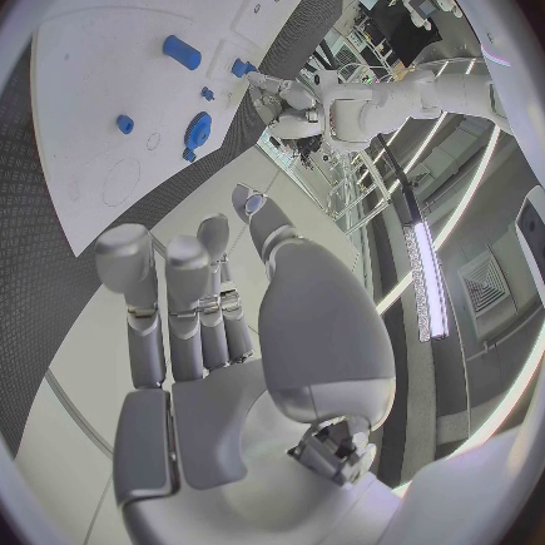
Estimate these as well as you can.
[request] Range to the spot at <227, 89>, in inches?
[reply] 9.2
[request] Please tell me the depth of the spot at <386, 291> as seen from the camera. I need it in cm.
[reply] 201.2
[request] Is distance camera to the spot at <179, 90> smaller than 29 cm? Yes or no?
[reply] yes
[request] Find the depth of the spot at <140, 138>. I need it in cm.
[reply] 14.3
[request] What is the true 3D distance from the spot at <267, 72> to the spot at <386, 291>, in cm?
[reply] 239.3
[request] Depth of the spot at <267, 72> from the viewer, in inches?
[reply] 12.1
